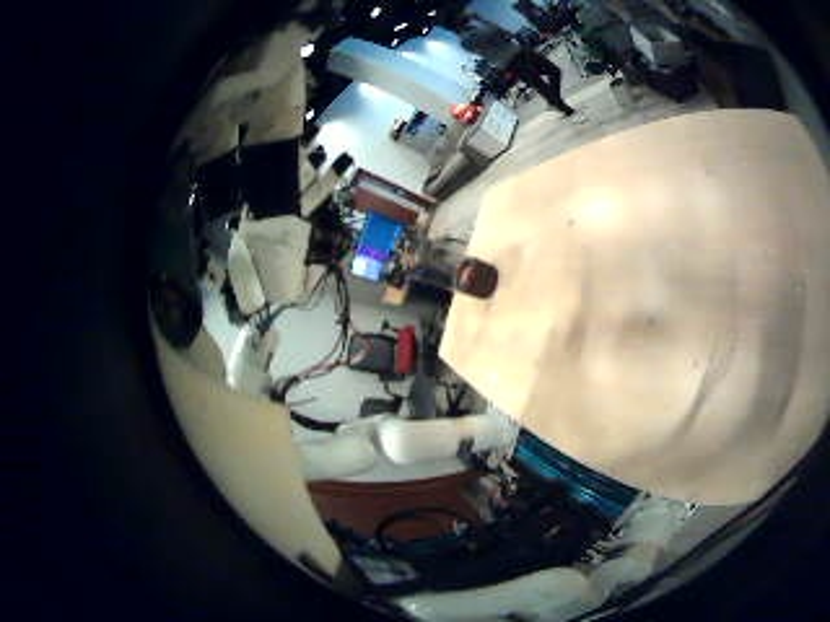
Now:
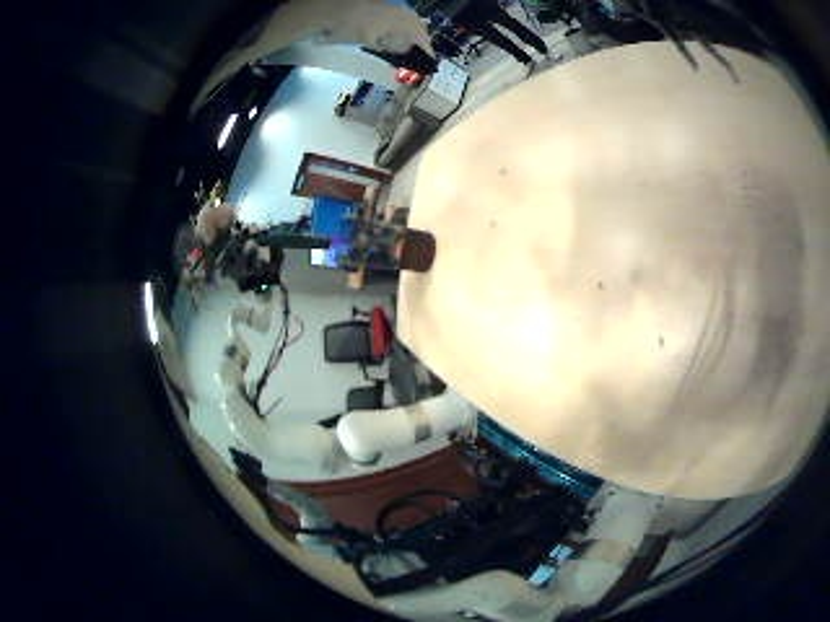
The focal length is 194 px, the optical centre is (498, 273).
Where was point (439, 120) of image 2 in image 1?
[488, 159]
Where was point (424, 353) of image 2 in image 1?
[469, 374]
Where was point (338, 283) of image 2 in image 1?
[375, 296]
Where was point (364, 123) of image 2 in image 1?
[416, 150]
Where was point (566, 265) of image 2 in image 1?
[620, 303]
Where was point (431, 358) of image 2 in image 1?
[477, 380]
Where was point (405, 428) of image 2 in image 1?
[450, 439]
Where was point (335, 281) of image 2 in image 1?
[374, 293]
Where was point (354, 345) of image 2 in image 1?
[378, 358]
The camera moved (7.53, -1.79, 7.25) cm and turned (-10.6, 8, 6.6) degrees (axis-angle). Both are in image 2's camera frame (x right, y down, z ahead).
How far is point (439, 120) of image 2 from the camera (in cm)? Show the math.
In image 1: (488, 159)
Lens distortion: too large to triangulate
Estimated depth ≈ 227.5 cm
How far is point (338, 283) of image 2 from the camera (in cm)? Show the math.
In image 1: (375, 296)
Lens distortion: too large to triangulate
Estimated depth ≈ 210.6 cm
